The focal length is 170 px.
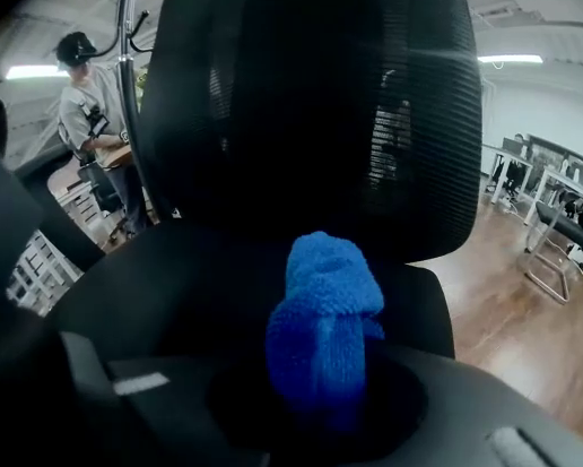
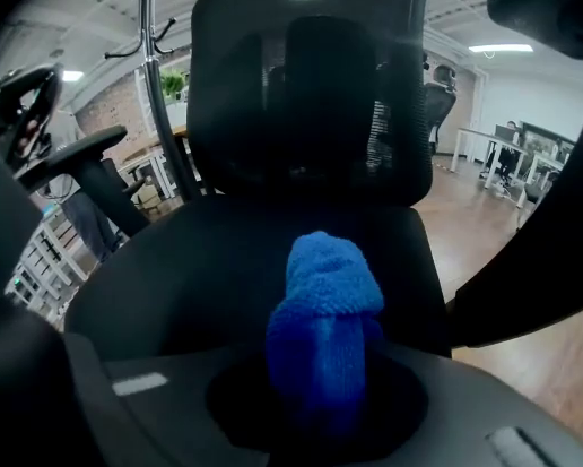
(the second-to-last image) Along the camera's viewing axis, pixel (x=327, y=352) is 5.8 cm out.
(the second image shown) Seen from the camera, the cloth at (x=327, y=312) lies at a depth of 6.0 cm.
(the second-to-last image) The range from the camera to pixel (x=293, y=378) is 5.9 cm.
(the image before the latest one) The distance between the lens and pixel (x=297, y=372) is 5.8 cm.
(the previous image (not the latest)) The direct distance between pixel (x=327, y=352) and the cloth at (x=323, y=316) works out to 1.5 cm.
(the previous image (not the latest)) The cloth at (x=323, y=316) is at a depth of 6.1 cm.
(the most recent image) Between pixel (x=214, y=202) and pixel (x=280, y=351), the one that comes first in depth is pixel (x=280, y=351).
